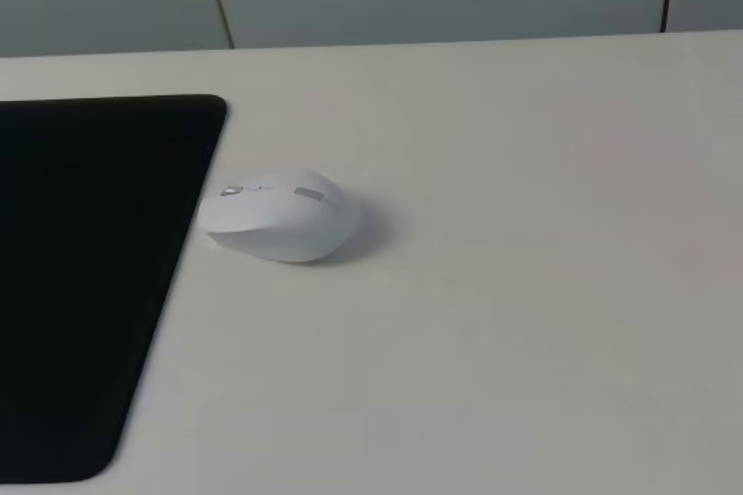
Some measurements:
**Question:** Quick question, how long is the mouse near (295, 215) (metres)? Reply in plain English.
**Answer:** Judging from the image, the mouse near (295, 215) is about 0.093 m long.

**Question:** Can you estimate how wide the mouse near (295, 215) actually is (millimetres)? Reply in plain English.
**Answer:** From the image, the width of the mouse near (295, 215) is estimated at 51 mm.

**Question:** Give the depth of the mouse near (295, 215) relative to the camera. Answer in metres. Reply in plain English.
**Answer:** Measured from the camera, the mouse near (295, 215) is 0.501 m away.

